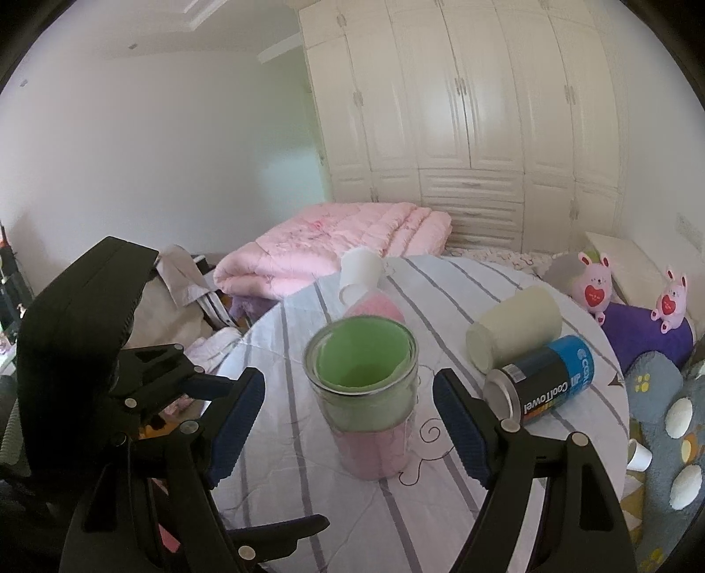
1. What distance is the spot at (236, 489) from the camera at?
0.2 metres.
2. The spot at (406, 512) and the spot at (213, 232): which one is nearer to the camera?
The spot at (406, 512).
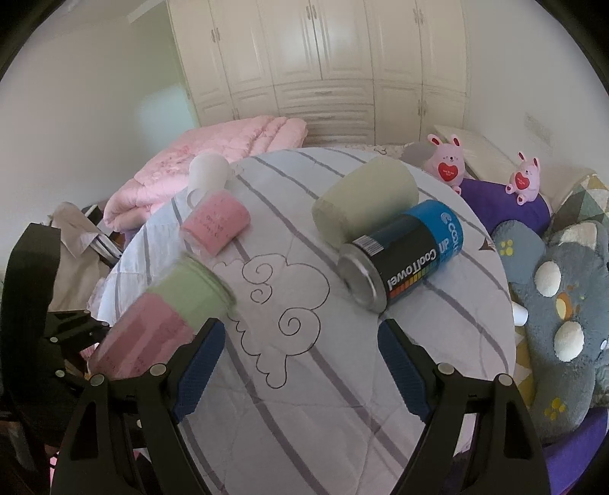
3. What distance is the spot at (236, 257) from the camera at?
0.3 metres.
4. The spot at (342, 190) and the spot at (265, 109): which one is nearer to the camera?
The spot at (342, 190).
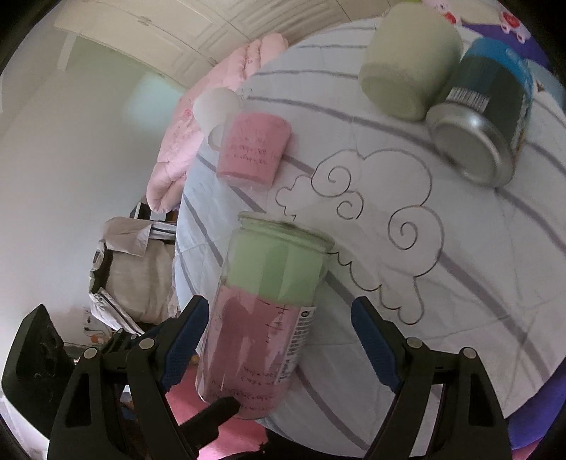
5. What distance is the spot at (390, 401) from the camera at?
0.1 metres.
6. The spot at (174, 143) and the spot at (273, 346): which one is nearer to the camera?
The spot at (273, 346).
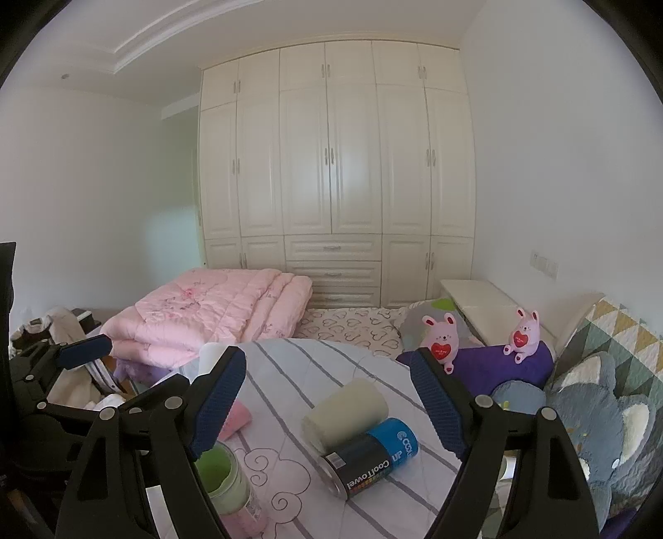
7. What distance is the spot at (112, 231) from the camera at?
1.9 metres.
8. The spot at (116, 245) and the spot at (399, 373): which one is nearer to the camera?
The spot at (399, 373).
